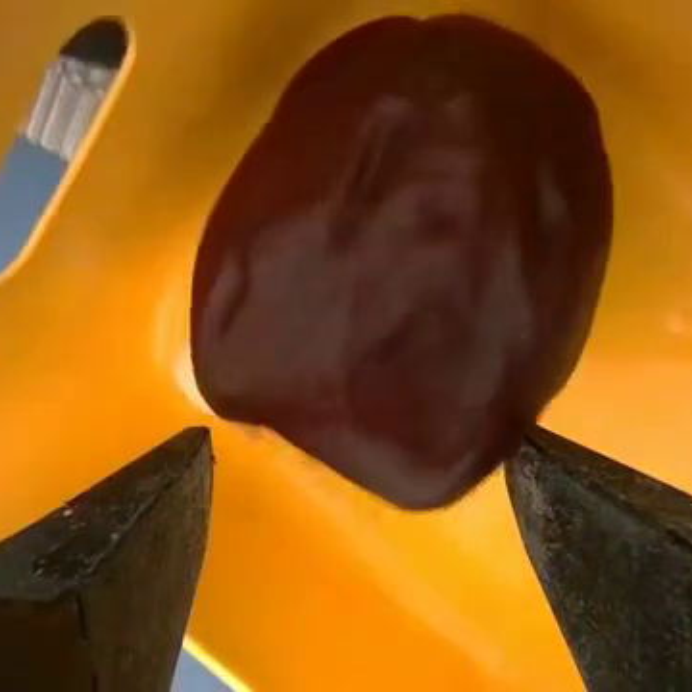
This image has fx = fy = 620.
1. For a two-finger grasp, how wide is the dark-red fruit, in inches? Format: JSON
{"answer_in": 2.4}
2. Please tell me the depth of the dark-red fruit as seen from the camera. In inches, please. Format: JSON
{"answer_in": 3.4}
